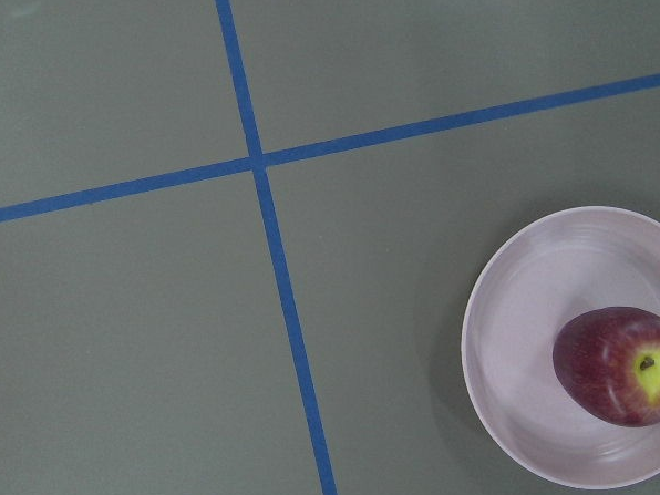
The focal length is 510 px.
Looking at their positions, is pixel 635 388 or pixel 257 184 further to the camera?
pixel 257 184

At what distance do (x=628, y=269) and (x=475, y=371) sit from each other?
0.461ft

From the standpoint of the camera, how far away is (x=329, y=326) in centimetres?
38.0

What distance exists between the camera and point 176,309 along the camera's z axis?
373 millimetres

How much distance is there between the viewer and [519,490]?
1.264 feet

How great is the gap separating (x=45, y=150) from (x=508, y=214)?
1.134 feet

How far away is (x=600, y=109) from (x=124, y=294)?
38.6cm

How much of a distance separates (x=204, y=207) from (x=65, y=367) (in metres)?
0.151

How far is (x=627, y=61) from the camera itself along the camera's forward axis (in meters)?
0.402

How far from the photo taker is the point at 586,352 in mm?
335

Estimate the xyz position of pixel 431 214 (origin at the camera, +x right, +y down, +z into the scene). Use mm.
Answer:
(76, -25, 388)

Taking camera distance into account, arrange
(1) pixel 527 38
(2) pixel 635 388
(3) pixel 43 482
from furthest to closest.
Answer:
(1) pixel 527 38, (3) pixel 43 482, (2) pixel 635 388

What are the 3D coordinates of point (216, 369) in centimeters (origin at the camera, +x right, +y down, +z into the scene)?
(-8.3, 8.9, 37.3)

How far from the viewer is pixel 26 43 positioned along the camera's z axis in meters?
0.372

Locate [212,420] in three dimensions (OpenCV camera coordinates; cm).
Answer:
(-8.5, 12.5, 37.2)

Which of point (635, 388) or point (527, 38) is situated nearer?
point (635, 388)

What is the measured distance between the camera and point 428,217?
38.8 cm

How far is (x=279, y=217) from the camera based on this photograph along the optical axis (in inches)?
14.98

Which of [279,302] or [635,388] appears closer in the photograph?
[635,388]

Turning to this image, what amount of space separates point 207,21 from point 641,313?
1.193ft

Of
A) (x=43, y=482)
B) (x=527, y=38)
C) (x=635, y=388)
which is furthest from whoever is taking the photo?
(x=527, y=38)

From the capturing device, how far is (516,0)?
398 mm

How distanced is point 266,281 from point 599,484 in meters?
0.277
